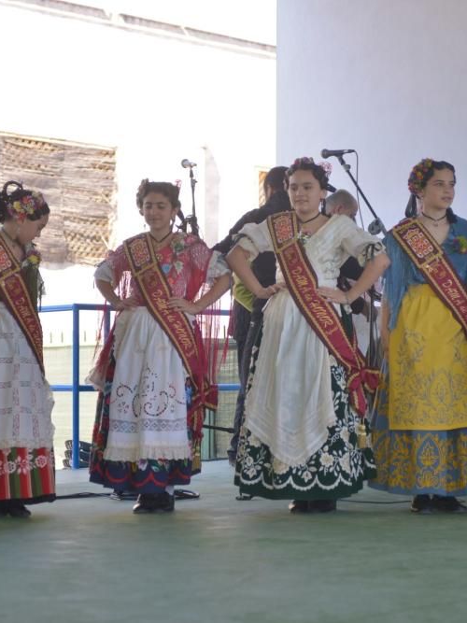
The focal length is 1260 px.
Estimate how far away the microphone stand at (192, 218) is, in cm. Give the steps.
Edge pixels: (188, 159), (188, 233)
Real span ≈ 31.1 cm
Apparent span = 233 - 159 = 74 px
Depth = focal length × real span / apparent span = 1260 × 31.1 / 74 = 529.5 cm
